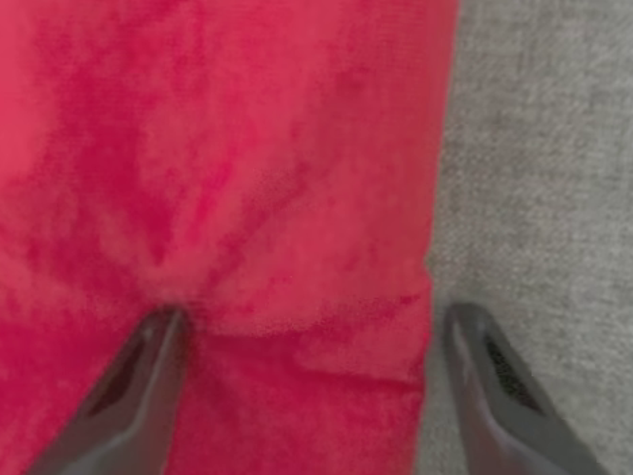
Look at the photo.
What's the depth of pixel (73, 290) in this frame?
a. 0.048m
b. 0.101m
b
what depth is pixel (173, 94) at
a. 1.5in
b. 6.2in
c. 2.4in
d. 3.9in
d
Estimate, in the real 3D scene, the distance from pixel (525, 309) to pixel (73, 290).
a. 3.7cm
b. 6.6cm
b
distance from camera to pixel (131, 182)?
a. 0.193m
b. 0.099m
b
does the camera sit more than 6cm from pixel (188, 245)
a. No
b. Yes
b
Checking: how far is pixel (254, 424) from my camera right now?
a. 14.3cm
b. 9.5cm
b
